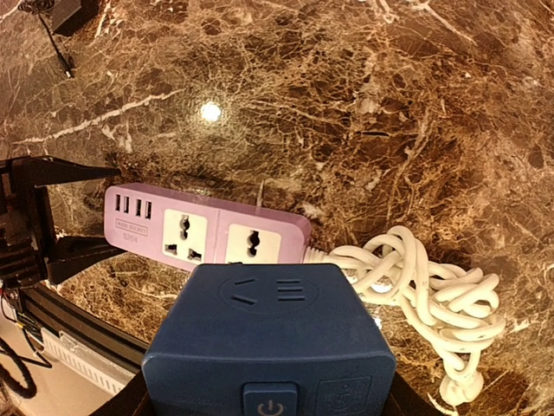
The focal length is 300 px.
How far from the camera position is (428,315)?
0.154m

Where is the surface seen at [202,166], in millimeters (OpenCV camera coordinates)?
(-50, -32, 218)

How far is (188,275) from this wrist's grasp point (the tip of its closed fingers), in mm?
159

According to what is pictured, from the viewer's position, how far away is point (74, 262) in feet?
0.694

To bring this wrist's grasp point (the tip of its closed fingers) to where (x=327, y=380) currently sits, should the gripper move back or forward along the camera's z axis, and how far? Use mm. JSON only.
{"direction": "back", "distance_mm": 35}

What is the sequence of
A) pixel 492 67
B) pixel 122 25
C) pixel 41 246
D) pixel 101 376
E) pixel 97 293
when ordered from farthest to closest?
1. pixel 101 376
2. pixel 97 293
3. pixel 122 25
4. pixel 41 246
5. pixel 492 67

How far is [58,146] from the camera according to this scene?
259 millimetres

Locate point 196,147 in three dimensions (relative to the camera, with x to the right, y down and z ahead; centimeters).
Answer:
(-5.5, -4.6, 21.7)

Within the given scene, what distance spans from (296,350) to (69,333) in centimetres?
38.7

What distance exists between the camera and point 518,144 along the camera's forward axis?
15.5 cm

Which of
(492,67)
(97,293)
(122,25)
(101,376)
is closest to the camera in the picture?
(492,67)

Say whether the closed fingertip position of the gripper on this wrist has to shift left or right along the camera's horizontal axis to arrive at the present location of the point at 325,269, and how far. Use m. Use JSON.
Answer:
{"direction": "right", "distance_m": 0.020}

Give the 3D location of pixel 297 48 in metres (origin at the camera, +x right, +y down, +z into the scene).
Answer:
(0.020, -0.111, 0.186)

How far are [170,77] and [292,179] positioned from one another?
0.418 feet

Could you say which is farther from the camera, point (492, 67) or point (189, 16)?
point (189, 16)

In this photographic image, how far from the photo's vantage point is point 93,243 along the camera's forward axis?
0.228 m

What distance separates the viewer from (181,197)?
0.667ft

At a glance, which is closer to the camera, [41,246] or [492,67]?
[492,67]

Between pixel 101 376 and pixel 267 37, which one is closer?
pixel 267 37

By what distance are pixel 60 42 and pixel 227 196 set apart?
0.273 meters

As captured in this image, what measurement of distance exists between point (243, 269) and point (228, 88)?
0.147 m

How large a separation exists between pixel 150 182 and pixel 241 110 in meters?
0.097

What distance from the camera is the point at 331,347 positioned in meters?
0.062

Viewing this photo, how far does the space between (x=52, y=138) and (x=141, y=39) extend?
15.2 centimetres

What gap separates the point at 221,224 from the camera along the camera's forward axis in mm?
187

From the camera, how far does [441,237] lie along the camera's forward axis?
0.596 feet

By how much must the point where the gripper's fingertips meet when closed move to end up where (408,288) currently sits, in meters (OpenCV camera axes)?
(0.086, -0.003, 0.072)
